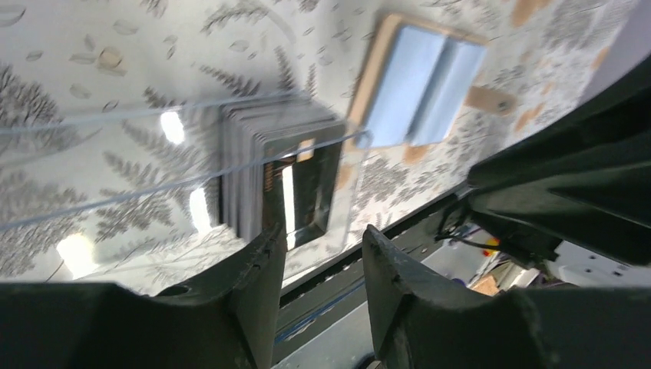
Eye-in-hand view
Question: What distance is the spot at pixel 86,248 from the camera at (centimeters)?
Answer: Approximately 17.8 cm.

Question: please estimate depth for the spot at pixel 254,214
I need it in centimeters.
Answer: Approximately 18.4 cm.

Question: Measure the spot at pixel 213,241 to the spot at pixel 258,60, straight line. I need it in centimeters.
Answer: Approximately 12.9 cm.

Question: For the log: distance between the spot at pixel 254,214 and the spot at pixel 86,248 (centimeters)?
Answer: Approximately 9.3 cm.

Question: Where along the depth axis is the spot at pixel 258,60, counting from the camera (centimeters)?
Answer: Approximately 18.1 cm.

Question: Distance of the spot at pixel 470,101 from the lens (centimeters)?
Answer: Approximately 35.6 cm.

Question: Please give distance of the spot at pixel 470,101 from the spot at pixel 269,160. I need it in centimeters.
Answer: Approximately 27.9 cm.

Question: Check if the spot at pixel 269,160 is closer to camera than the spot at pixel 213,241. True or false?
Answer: True.

